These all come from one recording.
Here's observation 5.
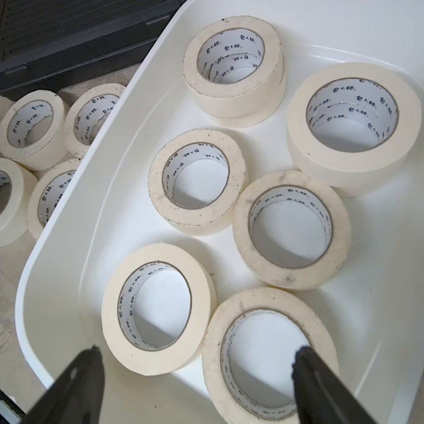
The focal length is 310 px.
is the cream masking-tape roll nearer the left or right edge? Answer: Right
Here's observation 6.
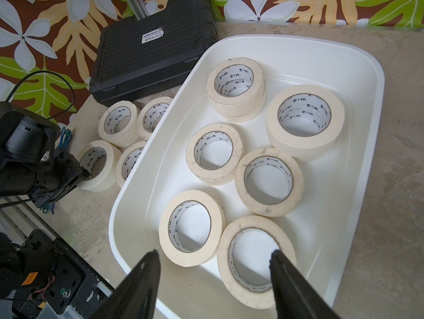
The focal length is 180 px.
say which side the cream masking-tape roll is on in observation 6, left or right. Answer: Right
